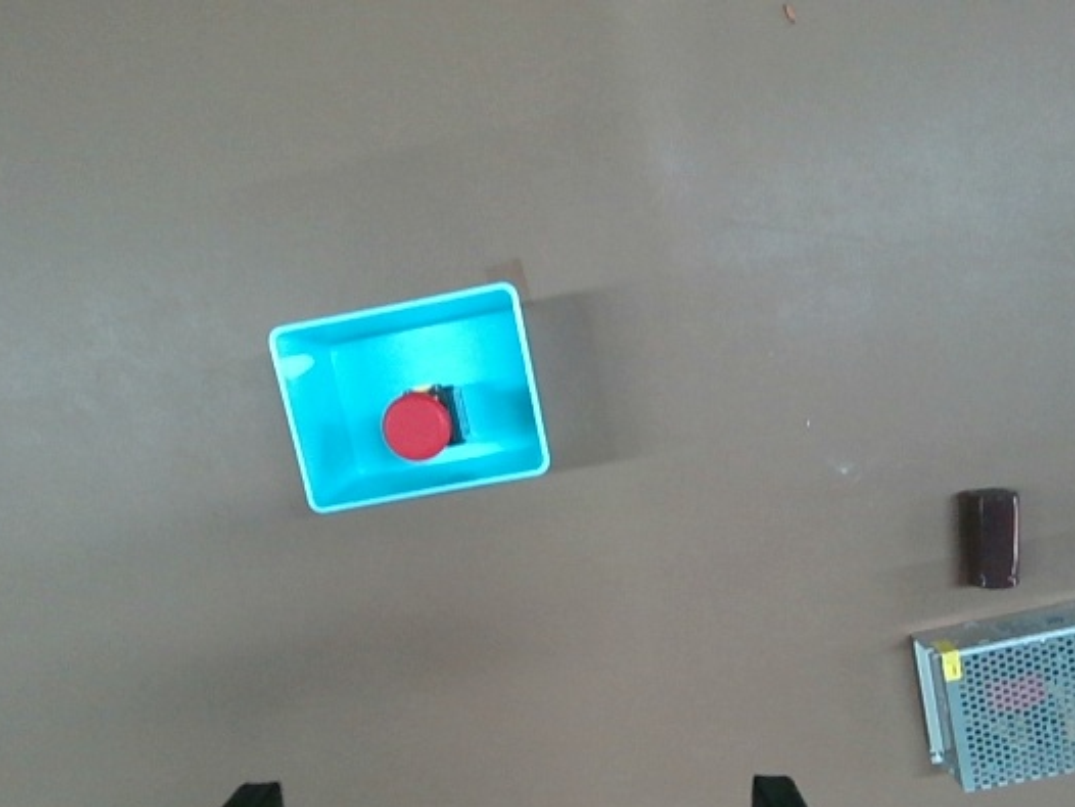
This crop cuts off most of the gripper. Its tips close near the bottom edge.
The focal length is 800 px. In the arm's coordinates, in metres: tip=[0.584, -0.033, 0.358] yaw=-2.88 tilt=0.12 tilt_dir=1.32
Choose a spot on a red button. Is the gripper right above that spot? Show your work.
Red button: pixel (417, 423)
Where the gripper would land: (590, 485)
Error right in the picture ≈ -0.092 m
Error up in the picture ≈ 0.051 m
Picture right, in the arm's axes = (cos(yaw), sin(yaw)) = (cos(-2.88), sin(-2.88)) = (-0.966, -0.259)
Picture up, in the arm's axes = (-sin(yaw), cos(yaw)) = (0.259, -0.966)
Move = error right * picture right + error up * picture up = -0.092 * (-0.966, -0.259) + 0.051 * (0.259, -0.966) = (0.102, -0.025) m
Target = tip + move = (0.584, -0.033) + (0.102, -0.025) = (0.686, -0.058) m
Distance to move = sqrt(0.102^2 + (-0.025)^2) = 0.105 m
Lined up (within 0.02 m)? 0.105 >= 0.02, so no
